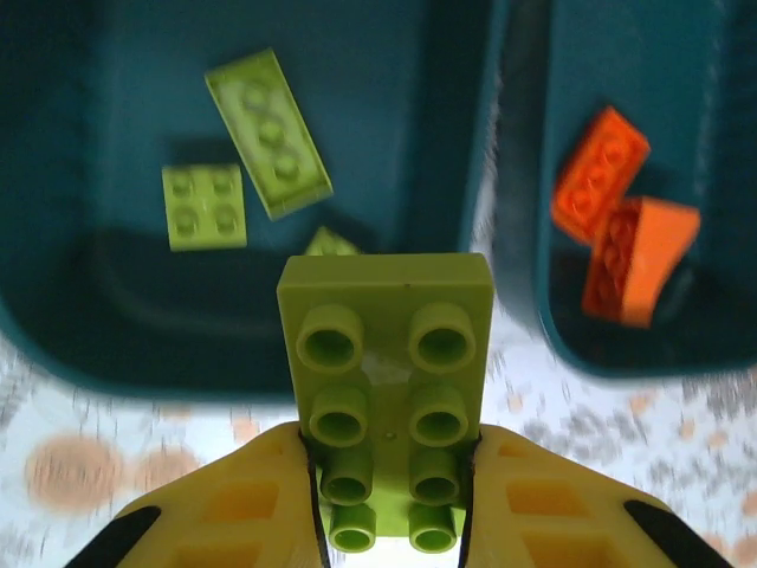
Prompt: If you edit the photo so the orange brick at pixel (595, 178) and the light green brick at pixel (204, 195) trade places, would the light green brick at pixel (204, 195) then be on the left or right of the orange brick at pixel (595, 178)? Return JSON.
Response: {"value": "right"}

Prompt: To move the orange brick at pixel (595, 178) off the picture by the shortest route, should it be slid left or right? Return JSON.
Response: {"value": "right"}

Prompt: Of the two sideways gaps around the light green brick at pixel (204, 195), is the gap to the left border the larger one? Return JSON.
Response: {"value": "no"}

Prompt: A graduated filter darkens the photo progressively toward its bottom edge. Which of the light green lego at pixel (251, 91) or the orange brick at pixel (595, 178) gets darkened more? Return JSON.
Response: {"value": "the orange brick"}

